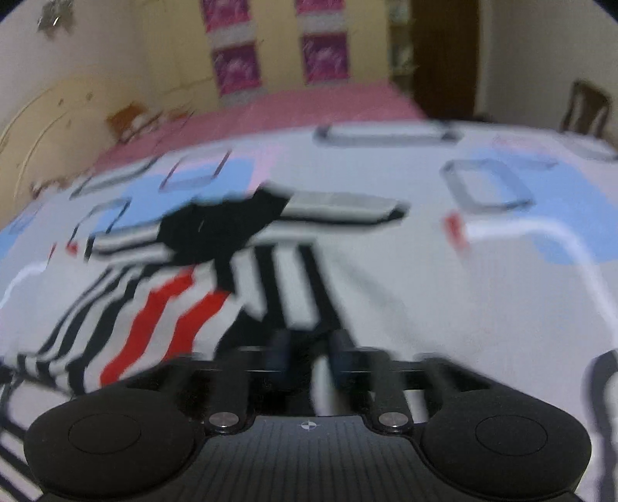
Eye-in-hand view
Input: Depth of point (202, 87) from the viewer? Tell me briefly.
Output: Approximately 205 cm.
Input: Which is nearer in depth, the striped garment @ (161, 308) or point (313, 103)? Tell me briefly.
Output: Going with the striped garment @ (161, 308).
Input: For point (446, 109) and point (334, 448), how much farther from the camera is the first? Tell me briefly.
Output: I'd say 248 cm.
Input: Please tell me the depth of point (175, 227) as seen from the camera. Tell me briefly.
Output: That's 31 cm.
